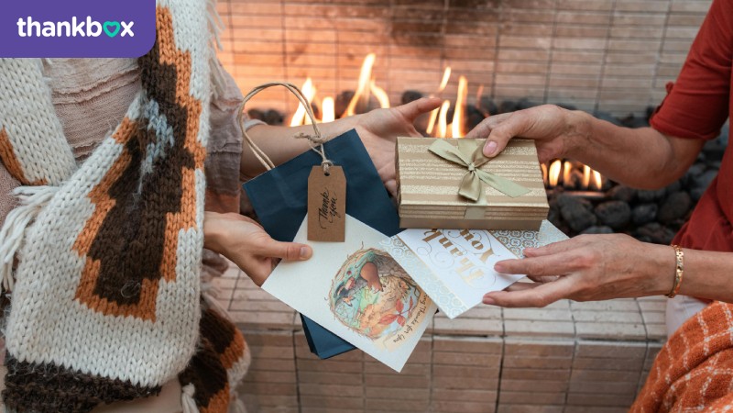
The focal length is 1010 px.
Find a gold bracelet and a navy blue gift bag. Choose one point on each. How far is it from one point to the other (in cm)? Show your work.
Gold bracelet: pixel (677, 271), depth ≈ 108.3 cm
Navy blue gift bag: pixel (291, 209), depth ≈ 108.1 cm
Gap across the image ≈ 41.7 cm
Depth gap = 108.3 − 108.1 = 0.2 cm
Total distance = √(gap across the image² + depth gap²) = √(41.7² + 0.2²) = 41.7 cm
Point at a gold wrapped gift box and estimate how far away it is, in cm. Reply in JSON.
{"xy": [463, 176], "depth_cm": 106.7}
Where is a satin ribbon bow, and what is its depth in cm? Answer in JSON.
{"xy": [474, 173], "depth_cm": 106.7}
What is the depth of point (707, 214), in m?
1.279
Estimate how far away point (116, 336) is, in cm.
108.9
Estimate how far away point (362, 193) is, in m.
1.096
